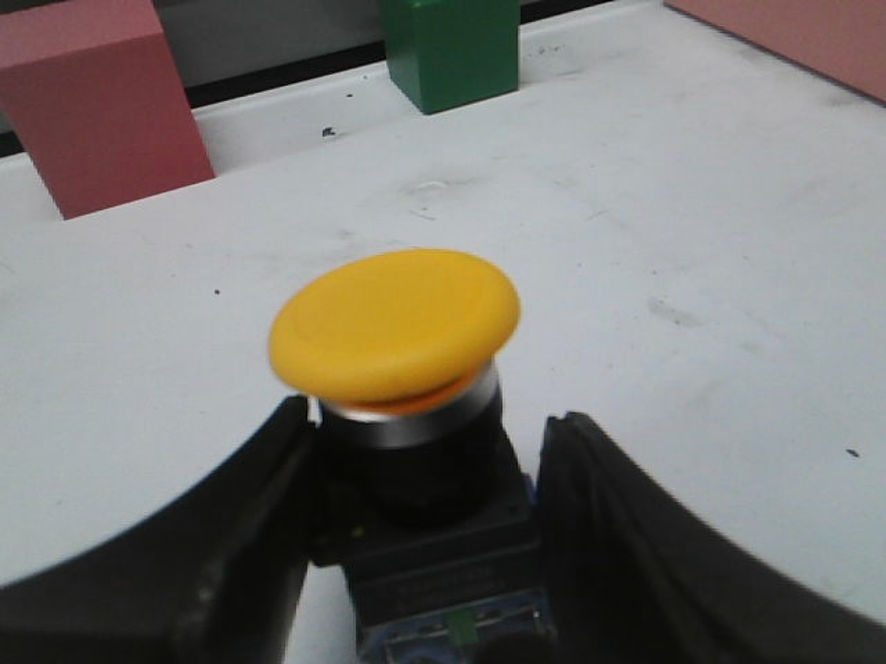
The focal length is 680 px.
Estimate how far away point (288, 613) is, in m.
0.100
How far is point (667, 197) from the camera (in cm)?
24.8
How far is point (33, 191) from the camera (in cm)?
28.3
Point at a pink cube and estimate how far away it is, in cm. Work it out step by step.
Pixel: (93, 103)
Opposite edges: (15, 128), (176, 72)
Apparent size = sqrt((176 - 15)**2 + (128 - 72)**2) = 170 px
Actual size ~ 5.8 cm
Depth = focal length * actual size / apparent size = 680 * 5.8 / 170 = 23.2 cm
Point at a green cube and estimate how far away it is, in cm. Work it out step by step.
Pixel: (453, 51)
Opposite edges: (386, 56), (517, 56)
Apparent size = 517 - 386 = 131 px
Actual size ~ 6.2 cm
Depth = focal length * actual size / apparent size = 680 * 6.2 / 131 = 32.2 cm
